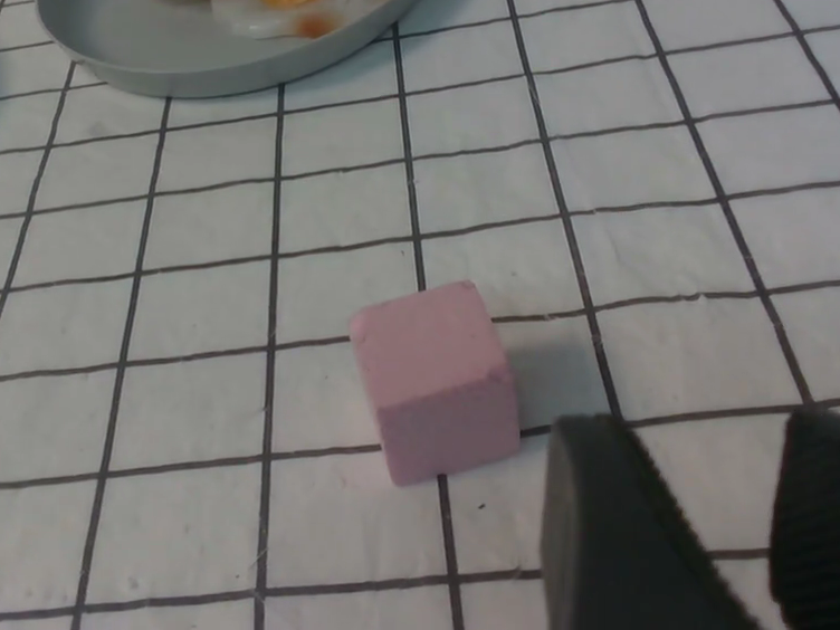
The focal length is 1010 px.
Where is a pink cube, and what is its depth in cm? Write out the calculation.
Pixel: (435, 369)
Edges: (413, 294), (464, 469)
Size in the image = √((464 − 413)² + (469 − 294)²) = 182 px
Real size ≈ 4.7 cm
Depth = focal length × real size ÷ size in the image = 1010 × 4.7 ÷ 182 = 26.1 cm
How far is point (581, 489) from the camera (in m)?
0.095
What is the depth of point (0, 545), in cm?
28.1
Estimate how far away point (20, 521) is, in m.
0.285
